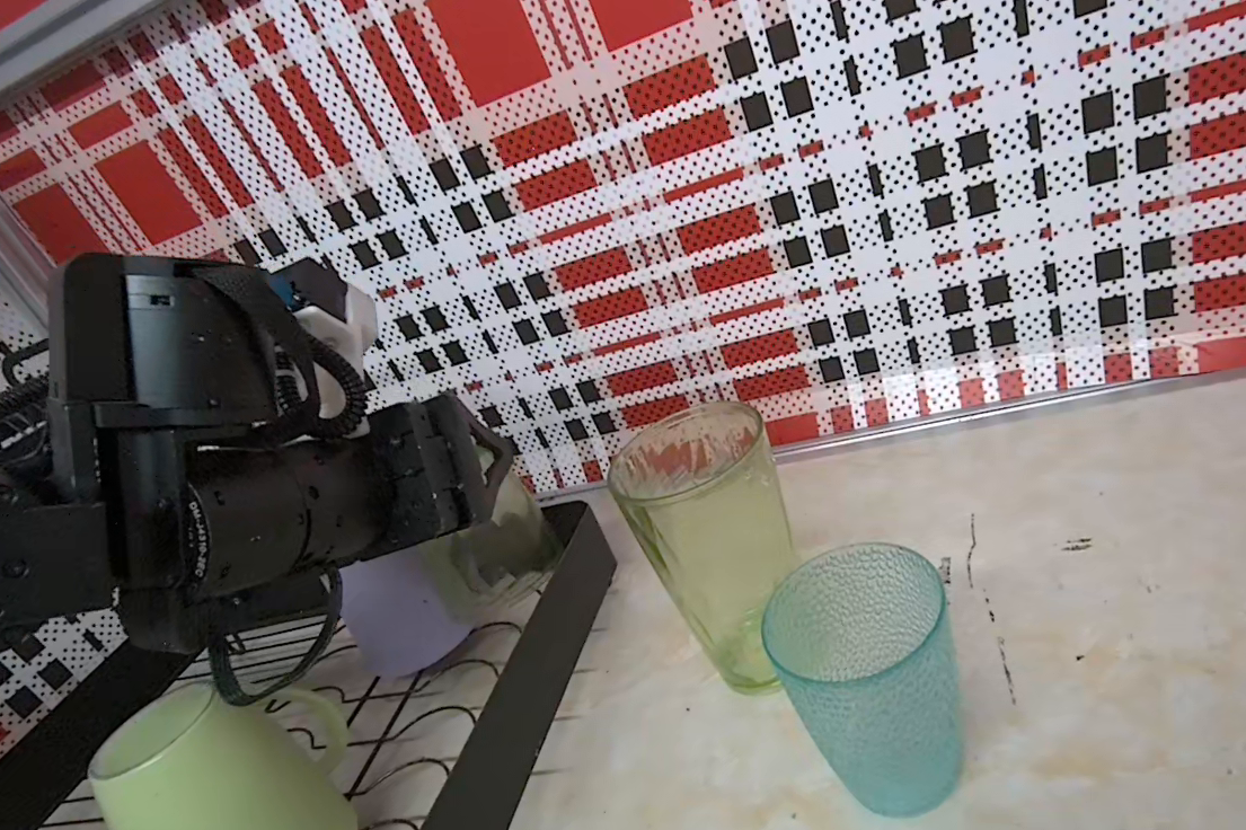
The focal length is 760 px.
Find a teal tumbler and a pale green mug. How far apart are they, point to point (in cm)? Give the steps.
Teal tumbler: pixel (872, 607), depth ≈ 34.8 cm
Pale green mug: pixel (224, 813), depth ≈ 35.3 cm
Gap across the image ≈ 31.5 cm
Depth gap = 35.3 − 34.8 = 0.5 cm
Total distance = √(gap across the image² + depth gap²) = √(31.5² + 0.5²) = 31.5 cm
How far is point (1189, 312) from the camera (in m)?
0.555
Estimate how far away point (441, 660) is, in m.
0.522
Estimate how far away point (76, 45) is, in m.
0.575
